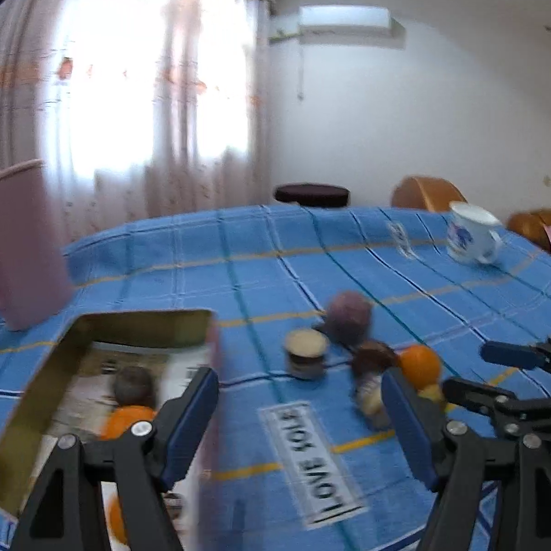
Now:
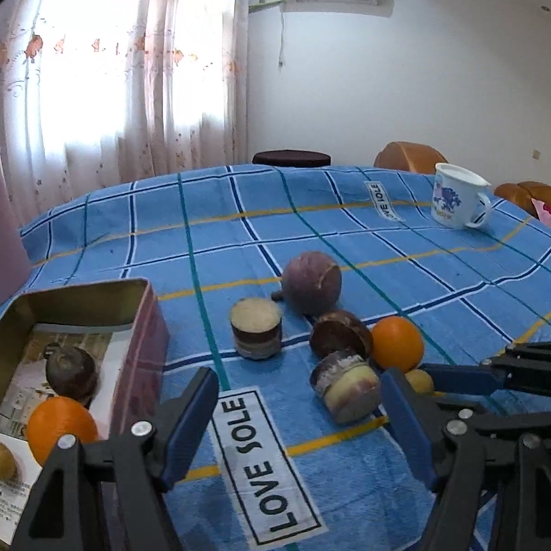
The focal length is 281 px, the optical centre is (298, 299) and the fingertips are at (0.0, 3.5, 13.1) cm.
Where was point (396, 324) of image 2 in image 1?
[420, 351]
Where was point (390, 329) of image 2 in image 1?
[415, 356]
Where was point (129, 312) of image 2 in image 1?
[187, 336]
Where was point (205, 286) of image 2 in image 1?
[253, 317]
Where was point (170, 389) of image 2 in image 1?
[231, 404]
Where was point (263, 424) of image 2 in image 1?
[313, 429]
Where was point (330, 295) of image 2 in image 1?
[364, 328]
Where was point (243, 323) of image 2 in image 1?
[298, 349]
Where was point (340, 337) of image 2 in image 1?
[375, 361]
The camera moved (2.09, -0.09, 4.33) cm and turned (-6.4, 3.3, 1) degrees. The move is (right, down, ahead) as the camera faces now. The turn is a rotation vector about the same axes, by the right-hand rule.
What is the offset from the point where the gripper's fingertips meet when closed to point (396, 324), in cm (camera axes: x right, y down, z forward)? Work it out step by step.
Same point in image 1: (420, 351)
Lens distortion: small
With the camera's turn undone = (420, 351) rotated by (6.4, -3.3, -1) degrees = (400, 316)
Parallax in y = 316 - 324 = -8 px, too small to triangulate
Depth ≈ 17.7 cm
Right of the camera ≈ 6.5 cm
Down from the camera ≈ 1.6 cm
From the fingertips = (right, down, depth) - fingertips = (6.5, 1.6, 17.7) - (0.0, 3.5, 13.1) = (6.5, -1.9, 4.6) cm
Between the fingers? no
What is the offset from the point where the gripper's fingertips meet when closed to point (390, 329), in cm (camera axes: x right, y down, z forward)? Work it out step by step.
Same point in image 1: (415, 356)
Lens distortion: too large to triangulate
Depth ≈ 17.5 cm
Right of the camera ≈ 6.0 cm
Down from the camera ≈ 2.0 cm
From the fingertips = (right, down, depth) - fingertips = (6.0, 2.0, 17.5) - (0.0, 3.5, 13.1) = (6.0, -1.5, 4.4) cm
Between the fingers? no
